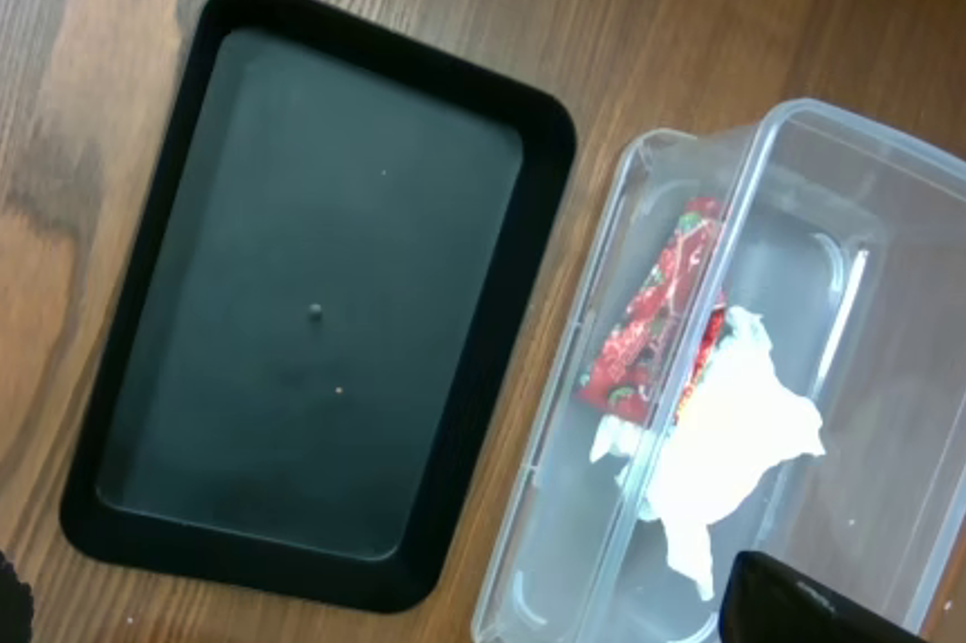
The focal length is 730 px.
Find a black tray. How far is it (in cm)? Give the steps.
Pixel: (361, 171)
Opposite edges: (239, 583), (401, 35)
Size in the image = sqrt((401 - 239)^2 + (583 - 35)^2) = 571 px
Actual size ≈ 29.3 cm
Depth = focal length * actual size / size in the image = 730 * 29.3 / 571 = 37.5 cm
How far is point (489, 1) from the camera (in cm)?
37.9
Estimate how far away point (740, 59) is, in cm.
41.7
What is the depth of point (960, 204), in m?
0.364
